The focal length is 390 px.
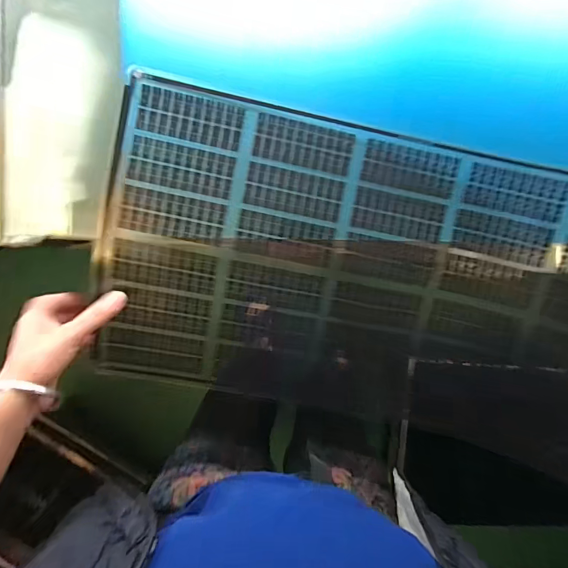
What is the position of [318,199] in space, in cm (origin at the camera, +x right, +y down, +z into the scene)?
(4.2, -9.3, 41.6)

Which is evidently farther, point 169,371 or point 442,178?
point 169,371

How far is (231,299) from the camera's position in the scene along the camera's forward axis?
0.445 meters

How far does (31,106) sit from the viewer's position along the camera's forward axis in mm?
423

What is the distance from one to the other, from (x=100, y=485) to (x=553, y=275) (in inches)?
42.07

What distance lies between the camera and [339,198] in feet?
1.364

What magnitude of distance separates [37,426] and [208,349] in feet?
2.698

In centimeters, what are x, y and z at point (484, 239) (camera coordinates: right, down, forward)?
(23.1, -5.2, 41.4)

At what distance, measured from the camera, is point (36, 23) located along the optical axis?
0.410 m

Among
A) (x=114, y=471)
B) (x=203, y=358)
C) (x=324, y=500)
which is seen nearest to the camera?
(x=324, y=500)

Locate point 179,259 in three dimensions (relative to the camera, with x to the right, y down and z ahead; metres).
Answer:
(-0.105, -0.027, 0.428)

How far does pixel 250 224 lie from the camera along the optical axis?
41.9cm

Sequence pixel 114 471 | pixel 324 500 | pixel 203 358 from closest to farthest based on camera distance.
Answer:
pixel 324 500 < pixel 203 358 < pixel 114 471

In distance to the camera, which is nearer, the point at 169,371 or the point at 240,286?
the point at 240,286

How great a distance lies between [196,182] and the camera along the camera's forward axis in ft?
1.362

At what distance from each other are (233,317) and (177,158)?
0.180 meters

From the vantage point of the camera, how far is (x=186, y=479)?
521 millimetres

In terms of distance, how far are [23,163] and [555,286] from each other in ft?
1.905

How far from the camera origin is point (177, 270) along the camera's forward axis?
43.4 cm

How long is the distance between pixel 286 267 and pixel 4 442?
28.2 cm

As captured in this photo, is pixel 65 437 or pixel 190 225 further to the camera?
pixel 65 437

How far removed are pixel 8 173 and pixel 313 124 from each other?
0.313 m

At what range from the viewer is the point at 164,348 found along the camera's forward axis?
0.471 metres
